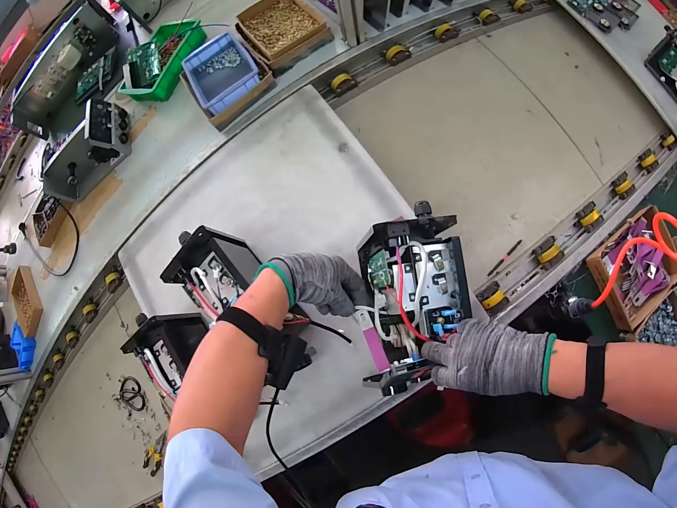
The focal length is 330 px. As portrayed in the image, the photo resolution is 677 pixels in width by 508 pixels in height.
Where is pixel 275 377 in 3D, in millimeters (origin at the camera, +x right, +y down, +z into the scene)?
(-79, 145, 371)

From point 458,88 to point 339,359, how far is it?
25.82 inches

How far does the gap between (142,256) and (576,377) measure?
0.82 metres

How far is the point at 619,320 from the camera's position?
44.3 cm

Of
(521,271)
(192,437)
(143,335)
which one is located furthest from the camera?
(521,271)

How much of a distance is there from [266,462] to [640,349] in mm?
663

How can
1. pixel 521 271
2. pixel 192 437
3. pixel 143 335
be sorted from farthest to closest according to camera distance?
pixel 521 271 > pixel 143 335 > pixel 192 437

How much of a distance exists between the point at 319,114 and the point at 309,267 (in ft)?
1.21

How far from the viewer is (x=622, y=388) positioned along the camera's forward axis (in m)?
0.20

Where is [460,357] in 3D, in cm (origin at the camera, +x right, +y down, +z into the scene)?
(13.3, 11.4, 33.0)

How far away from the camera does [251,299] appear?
1.166 feet

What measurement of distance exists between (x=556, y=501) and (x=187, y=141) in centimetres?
90.3

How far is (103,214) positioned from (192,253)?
456 millimetres

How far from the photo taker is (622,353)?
207 mm

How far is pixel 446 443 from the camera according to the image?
735mm

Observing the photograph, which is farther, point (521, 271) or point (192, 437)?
point (521, 271)

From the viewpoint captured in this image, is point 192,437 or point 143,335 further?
point 143,335

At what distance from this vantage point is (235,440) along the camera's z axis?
27.0cm

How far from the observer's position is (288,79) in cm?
64.4

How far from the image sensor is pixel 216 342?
305 mm

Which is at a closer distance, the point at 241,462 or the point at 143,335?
the point at 241,462

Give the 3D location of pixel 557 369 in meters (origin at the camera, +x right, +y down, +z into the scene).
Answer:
(0.222, 0.118, 0.266)

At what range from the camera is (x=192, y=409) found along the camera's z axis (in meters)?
0.26
